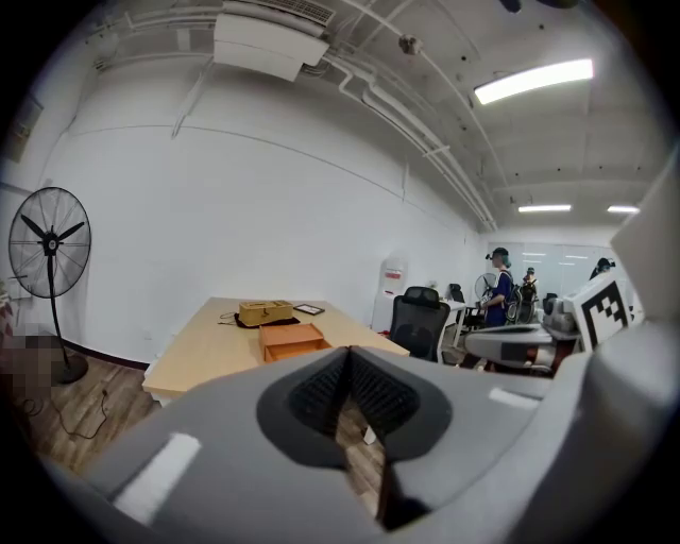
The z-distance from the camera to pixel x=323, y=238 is 1.45 m.
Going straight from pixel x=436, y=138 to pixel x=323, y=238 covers 1.77 m.
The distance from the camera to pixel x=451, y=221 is 2.67 m.
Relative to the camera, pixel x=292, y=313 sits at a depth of 1.03 m.
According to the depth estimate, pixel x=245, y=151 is 1.03 m from the camera.
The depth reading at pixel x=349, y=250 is 1.59 m.
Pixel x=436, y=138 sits 1.38 m from the camera.
